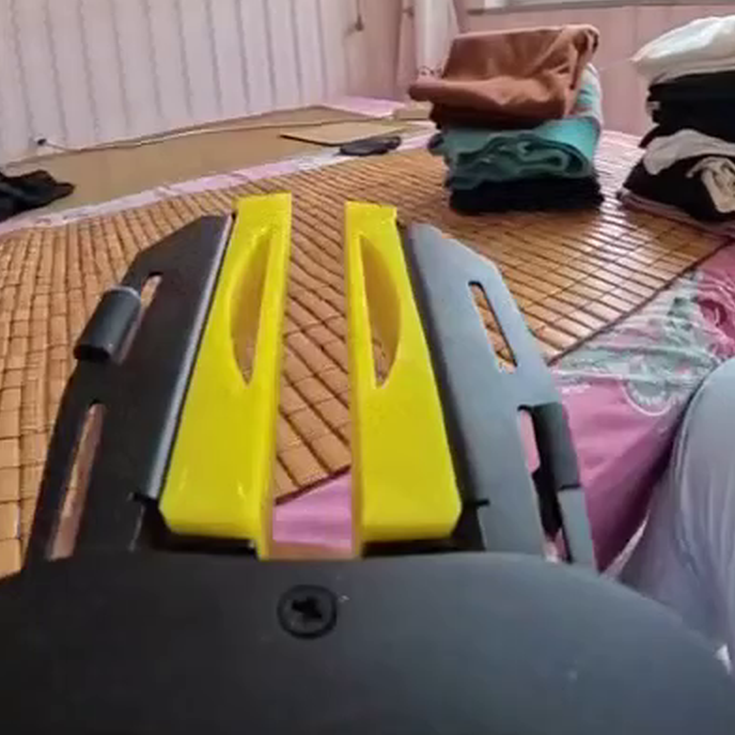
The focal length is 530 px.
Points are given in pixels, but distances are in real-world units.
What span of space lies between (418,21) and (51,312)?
7.524ft

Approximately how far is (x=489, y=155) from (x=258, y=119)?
5.066 feet

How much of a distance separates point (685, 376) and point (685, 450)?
3.30 inches

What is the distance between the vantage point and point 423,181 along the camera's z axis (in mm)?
1056

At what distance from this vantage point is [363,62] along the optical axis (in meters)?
2.348

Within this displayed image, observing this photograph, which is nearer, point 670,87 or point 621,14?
point 670,87

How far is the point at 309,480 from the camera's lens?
1.287 ft

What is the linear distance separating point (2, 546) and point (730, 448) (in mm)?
594

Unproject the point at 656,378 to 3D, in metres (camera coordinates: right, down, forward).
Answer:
(0.290, 0.026, 0.503)

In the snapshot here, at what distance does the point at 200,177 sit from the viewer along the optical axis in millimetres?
1247

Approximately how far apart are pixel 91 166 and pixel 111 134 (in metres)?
0.570

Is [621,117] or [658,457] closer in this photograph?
[658,457]

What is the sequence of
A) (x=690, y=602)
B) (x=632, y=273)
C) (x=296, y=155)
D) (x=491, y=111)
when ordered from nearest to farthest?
(x=690, y=602) < (x=632, y=273) < (x=491, y=111) < (x=296, y=155)

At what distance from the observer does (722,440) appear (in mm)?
438

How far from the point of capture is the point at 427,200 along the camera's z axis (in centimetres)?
93.9

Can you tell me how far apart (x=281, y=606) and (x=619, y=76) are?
7.570 ft

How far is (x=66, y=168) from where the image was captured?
59.85 inches

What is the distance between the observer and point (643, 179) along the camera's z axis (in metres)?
0.773

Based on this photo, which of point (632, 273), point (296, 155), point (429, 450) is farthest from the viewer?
point (296, 155)

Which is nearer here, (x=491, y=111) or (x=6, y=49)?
(x=491, y=111)

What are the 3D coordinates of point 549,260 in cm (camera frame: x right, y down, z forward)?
(24.6, -13.3, 68.0)

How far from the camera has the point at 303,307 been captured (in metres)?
0.586

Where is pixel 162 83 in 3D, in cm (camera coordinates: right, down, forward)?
(-88.8, -117.5, 191.8)
